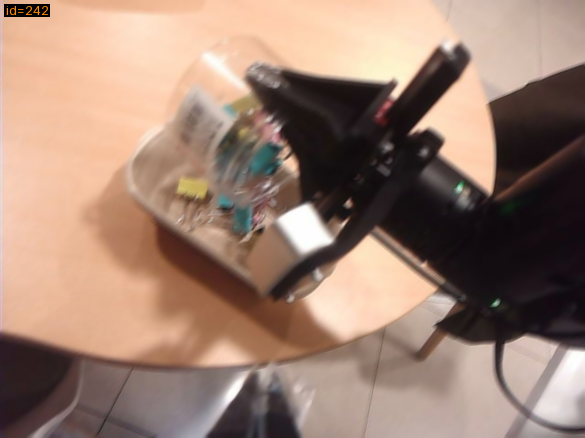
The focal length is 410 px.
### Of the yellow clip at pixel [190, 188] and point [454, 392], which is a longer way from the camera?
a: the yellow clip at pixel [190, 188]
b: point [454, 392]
b

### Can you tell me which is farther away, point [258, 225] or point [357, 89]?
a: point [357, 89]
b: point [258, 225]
b

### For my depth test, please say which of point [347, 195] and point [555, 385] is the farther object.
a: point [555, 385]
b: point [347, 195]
a

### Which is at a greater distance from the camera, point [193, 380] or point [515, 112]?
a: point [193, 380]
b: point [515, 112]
a

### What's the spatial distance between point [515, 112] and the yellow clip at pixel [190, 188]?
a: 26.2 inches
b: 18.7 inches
a

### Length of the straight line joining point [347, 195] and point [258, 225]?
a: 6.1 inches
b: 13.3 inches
a

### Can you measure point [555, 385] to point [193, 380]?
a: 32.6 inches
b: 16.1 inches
a

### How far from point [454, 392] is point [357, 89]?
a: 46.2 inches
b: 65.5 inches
a

